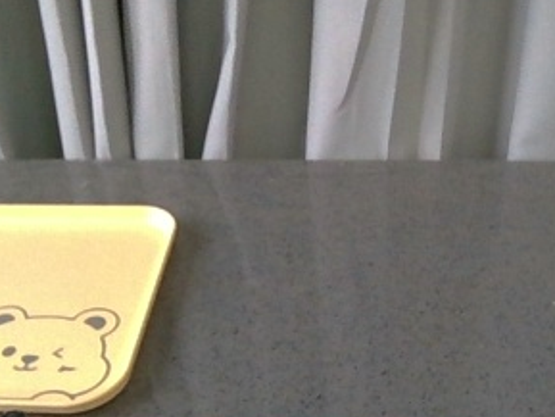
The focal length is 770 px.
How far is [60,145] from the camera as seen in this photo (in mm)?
756

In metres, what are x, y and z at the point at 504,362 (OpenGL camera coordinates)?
(0.140, -0.095, -0.465)

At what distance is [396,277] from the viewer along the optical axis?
1.799 feet

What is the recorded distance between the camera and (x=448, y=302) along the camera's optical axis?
1.710 feet

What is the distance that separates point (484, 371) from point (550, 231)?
186mm

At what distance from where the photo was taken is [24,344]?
490mm

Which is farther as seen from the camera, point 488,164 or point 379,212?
point 488,164

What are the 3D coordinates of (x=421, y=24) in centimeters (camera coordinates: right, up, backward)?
(12.0, 15.2, -64.4)

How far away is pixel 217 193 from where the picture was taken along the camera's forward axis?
2.183 ft

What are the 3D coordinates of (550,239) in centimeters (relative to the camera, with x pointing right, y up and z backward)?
(21.2, -2.4, -59.2)

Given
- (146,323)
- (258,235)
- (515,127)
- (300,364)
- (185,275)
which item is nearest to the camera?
(300,364)

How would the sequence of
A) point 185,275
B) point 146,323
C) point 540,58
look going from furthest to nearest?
point 540,58, point 185,275, point 146,323

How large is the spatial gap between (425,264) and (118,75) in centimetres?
32.4

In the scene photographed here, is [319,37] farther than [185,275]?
Yes

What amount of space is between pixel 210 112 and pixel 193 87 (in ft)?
0.09

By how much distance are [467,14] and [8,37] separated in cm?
40.6

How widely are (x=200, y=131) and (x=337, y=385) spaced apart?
34.4 cm

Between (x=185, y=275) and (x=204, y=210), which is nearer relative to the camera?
(x=185, y=275)

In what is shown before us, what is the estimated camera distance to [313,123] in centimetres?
69.7

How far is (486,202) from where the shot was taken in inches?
25.32

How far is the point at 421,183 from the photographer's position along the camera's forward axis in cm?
67.7

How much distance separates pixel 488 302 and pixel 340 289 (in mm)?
102

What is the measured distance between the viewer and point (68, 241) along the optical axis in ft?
1.98
